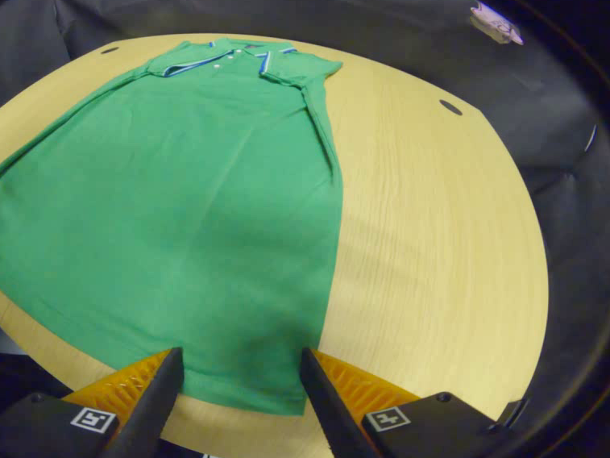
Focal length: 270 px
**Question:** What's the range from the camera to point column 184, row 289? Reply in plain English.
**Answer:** It's 139mm away.

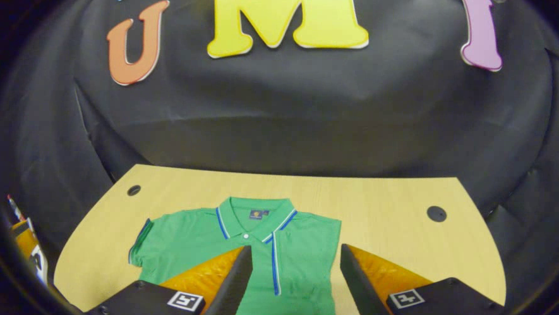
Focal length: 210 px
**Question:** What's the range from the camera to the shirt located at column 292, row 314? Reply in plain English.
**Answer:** It's 216mm away.

